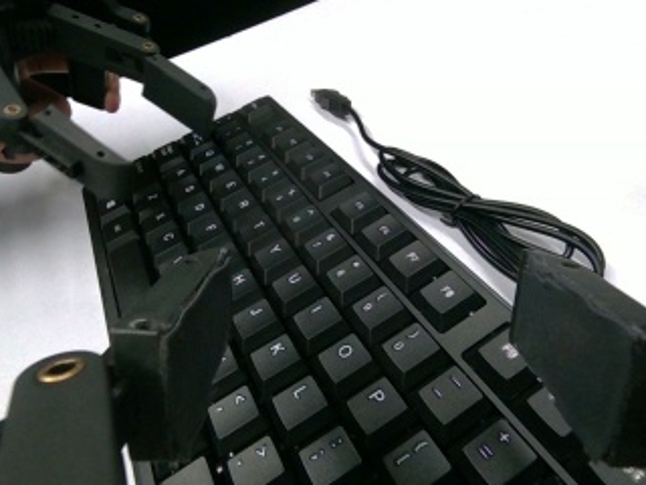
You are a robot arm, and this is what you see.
Weighing the surface at (608,160) against the surface at (453,53) for camera distance, the nearer is the surface at (608,160).
From the lens, the surface at (126,150) is about 31 cm away.
The camera depth at the surface at (451,409) is 12 cm.
In the real scene, the surface at (453,53) and the surface at (140,421) are separated by 32 cm, point to point.
The direct distance between the surface at (311,178) and the surface at (630,302) works out to 15 cm.
Measured from the camera, the farther of the surface at (311,178) and the surface at (140,421) is the surface at (311,178).
